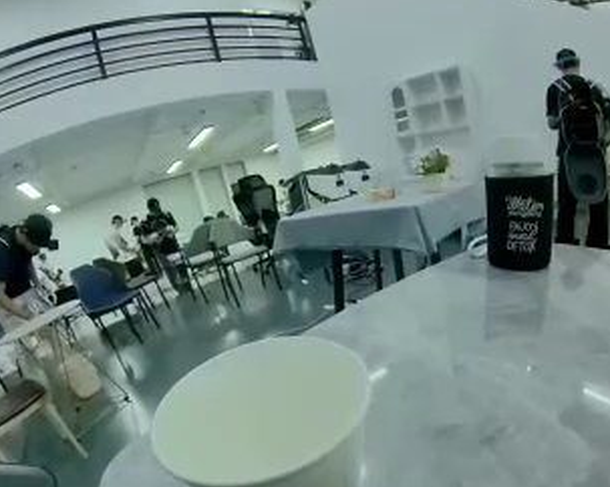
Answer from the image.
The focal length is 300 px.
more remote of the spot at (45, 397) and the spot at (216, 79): The spot at (216, 79).
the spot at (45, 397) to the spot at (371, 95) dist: 4.37 m.
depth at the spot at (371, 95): 3.96 m.
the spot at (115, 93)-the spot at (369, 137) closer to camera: The spot at (115, 93).
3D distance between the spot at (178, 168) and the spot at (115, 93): 1.72 m.
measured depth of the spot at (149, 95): 3.37 m.
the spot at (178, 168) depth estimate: 4.79 m.
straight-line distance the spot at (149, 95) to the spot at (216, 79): 0.85 m.
